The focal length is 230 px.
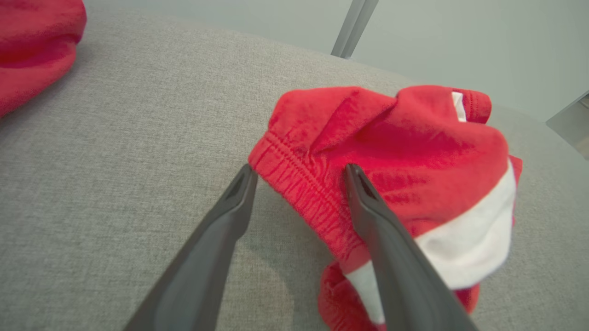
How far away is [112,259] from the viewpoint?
0.107 metres

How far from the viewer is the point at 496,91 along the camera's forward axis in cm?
77.8

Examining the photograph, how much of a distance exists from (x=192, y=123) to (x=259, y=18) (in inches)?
19.73

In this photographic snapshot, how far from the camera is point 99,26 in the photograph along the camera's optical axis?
22.1 centimetres

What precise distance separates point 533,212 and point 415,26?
568mm

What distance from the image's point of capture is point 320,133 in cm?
9.7

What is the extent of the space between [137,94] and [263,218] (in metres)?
0.139

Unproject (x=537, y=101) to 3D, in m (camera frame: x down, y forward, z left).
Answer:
(-0.216, 0.816, -0.933)

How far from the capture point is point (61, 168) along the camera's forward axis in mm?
125

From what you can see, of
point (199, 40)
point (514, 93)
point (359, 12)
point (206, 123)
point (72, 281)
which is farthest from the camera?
point (514, 93)

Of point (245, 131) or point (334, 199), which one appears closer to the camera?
point (334, 199)

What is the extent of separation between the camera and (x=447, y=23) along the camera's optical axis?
59.9 cm

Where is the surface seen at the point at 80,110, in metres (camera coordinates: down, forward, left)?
(-0.033, 0.151, 0.150)

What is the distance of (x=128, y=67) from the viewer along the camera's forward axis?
19.0cm

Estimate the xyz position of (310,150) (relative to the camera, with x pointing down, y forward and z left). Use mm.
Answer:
(-3, 99, -7)

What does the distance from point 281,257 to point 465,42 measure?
0.823m

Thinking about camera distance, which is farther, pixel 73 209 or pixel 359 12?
pixel 359 12

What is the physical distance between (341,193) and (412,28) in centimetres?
70.0

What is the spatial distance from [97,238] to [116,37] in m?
0.207

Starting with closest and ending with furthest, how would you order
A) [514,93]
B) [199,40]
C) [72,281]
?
1. [72,281]
2. [199,40]
3. [514,93]

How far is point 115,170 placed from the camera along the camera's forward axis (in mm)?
133

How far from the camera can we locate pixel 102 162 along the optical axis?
0.439 ft

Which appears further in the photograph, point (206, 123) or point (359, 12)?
point (359, 12)
